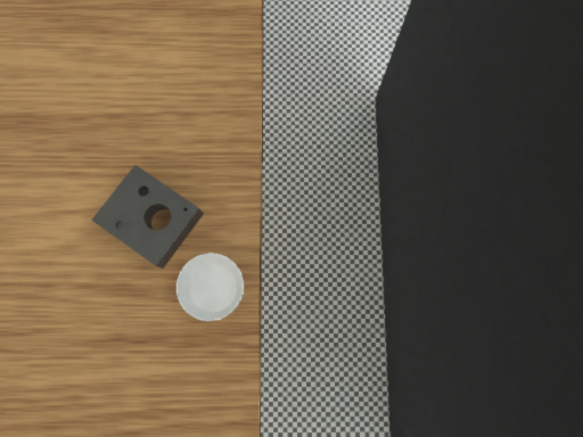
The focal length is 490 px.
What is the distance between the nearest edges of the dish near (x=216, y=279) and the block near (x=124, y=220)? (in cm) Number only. 3
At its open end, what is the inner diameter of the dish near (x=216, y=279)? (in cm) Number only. 9
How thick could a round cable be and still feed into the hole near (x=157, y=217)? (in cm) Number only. 4
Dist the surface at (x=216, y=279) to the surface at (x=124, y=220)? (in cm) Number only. 16
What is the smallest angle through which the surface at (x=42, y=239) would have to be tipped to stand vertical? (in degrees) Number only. 90
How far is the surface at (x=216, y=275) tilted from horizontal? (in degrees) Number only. 0
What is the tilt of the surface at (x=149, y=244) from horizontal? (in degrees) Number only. 0
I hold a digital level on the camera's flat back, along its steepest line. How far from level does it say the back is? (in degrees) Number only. 12
